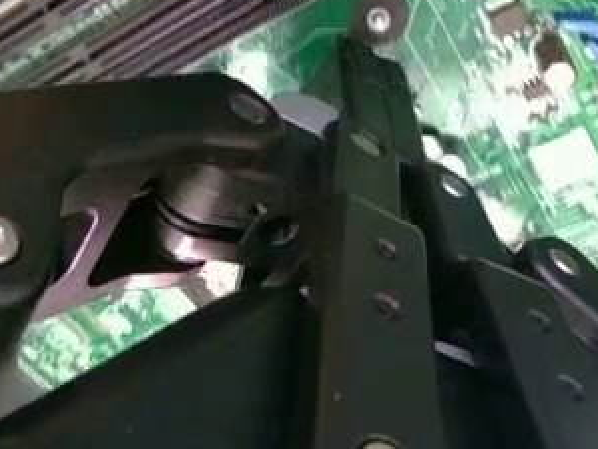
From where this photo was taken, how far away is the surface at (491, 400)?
around 8.9 cm
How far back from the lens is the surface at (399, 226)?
around 10.1 cm
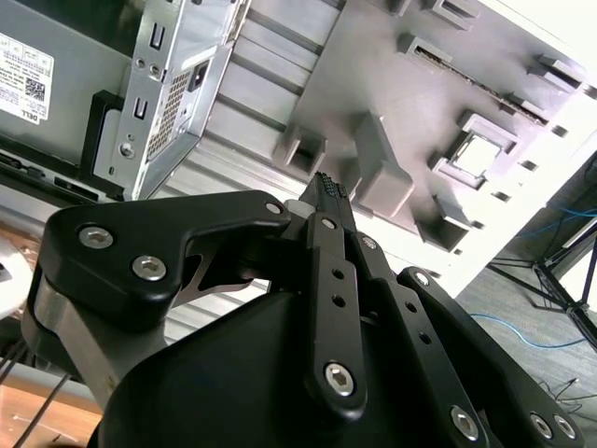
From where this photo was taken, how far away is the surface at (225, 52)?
around 32.5 cm
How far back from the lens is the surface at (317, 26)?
around 31.8 cm
